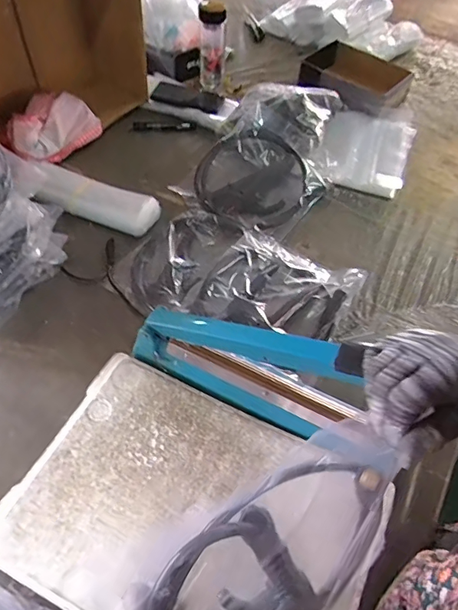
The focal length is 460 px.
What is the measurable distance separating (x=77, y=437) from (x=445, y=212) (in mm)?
803

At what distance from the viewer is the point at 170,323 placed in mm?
605

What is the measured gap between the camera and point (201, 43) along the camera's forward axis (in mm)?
1163

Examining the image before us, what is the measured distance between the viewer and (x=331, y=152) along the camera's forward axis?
3.311 feet

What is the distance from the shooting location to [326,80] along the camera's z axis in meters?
1.205

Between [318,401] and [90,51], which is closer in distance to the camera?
[318,401]

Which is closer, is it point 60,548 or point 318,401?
point 60,548

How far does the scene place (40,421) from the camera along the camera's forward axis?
639 millimetres

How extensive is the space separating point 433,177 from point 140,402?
2.658 feet

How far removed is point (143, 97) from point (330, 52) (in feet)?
1.693

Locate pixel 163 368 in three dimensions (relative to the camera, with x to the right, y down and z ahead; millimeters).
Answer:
(-91, 89, 638)

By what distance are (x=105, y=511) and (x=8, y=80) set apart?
0.894 m

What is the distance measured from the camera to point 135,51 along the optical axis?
104.5 centimetres

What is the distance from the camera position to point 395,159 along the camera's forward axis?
1042mm

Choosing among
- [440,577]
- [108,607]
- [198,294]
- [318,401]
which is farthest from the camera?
[198,294]

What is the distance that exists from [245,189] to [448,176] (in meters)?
0.454

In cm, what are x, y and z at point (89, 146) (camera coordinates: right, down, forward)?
(-30.7, -34.7, 102.9)

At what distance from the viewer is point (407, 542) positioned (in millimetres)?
575

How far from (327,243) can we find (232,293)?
0.246 meters

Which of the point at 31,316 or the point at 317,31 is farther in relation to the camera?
the point at 317,31

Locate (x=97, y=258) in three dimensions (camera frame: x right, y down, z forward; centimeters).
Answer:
(-23.4, -8.2, 82.2)

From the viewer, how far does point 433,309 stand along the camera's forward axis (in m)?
0.793

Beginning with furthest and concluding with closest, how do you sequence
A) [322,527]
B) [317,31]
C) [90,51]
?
1. [317,31]
2. [90,51]
3. [322,527]
